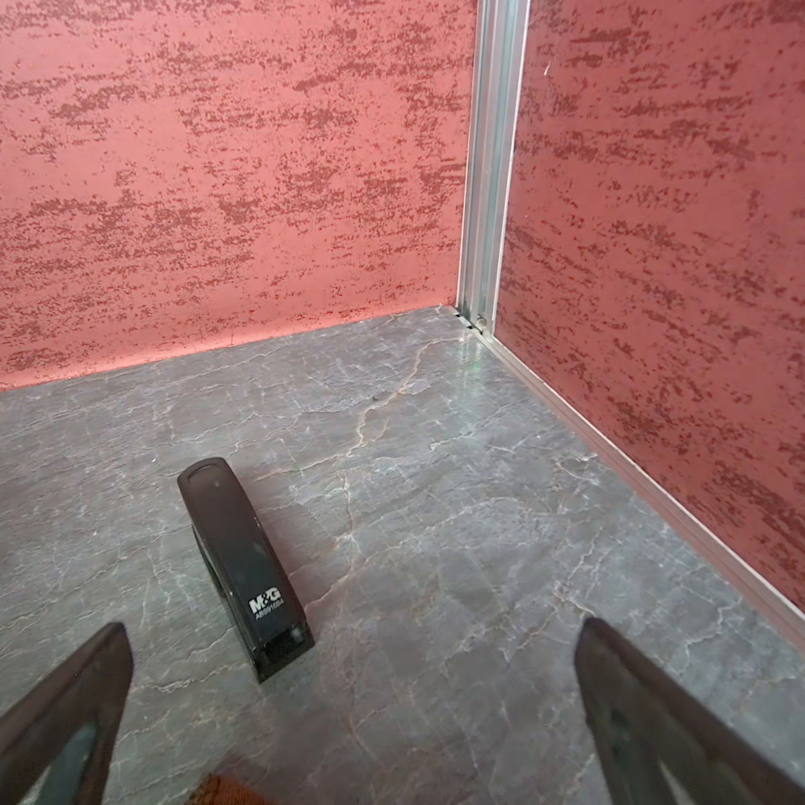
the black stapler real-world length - 11 cm
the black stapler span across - 3 cm
